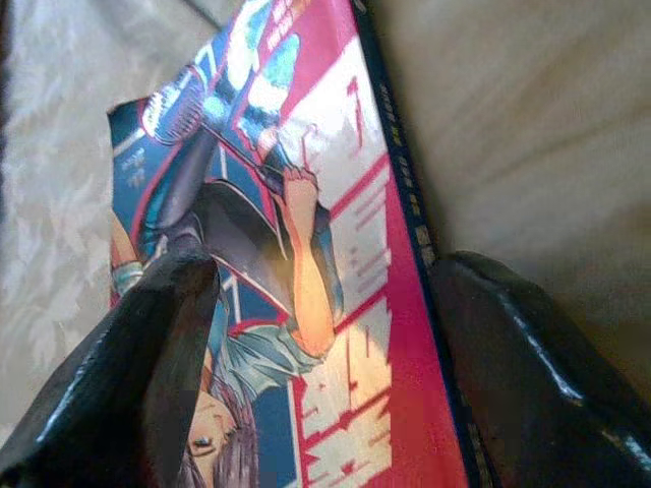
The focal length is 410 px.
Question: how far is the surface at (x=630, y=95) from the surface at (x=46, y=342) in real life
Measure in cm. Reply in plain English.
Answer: As the crow flies, the surface at (x=46, y=342) to the surface at (x=630, y=95) is 33.5 cm.

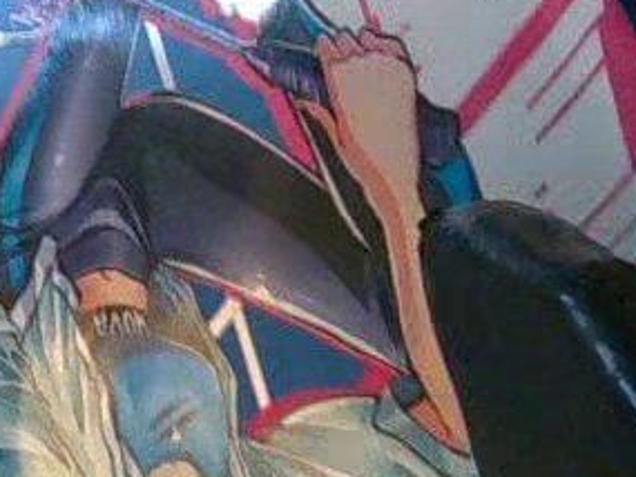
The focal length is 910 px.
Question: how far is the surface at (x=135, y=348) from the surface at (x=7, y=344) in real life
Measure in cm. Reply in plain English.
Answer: As the crow flies, the surface at (x=7, y=344) to the surface at (x=135, y=348) is 3.6 cm.

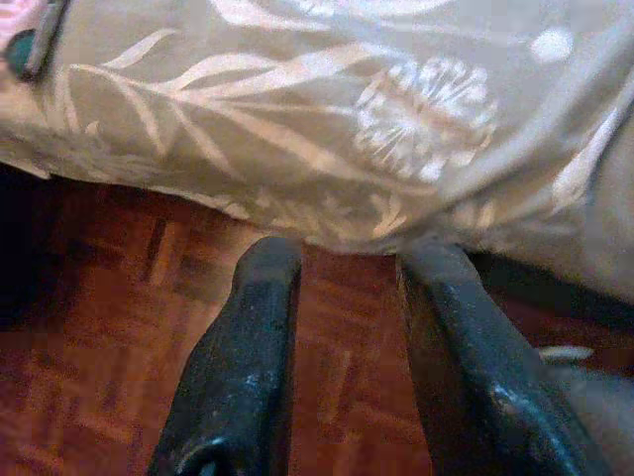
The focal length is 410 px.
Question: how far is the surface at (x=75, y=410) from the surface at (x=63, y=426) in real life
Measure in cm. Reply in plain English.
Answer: As the crow flies, the surface at (x=63, y=426) to the surface at (x=75, y=410) is 4.2 cm.

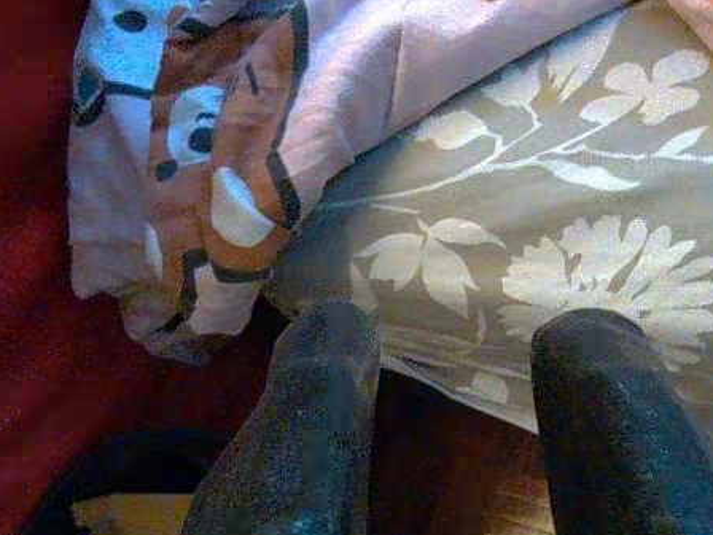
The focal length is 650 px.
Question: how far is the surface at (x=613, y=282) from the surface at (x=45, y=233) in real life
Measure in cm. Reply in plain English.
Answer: As the crow flies, the surface at (x=45, y=233) to the surface at (x=613, y=282) is 42.2 cm.

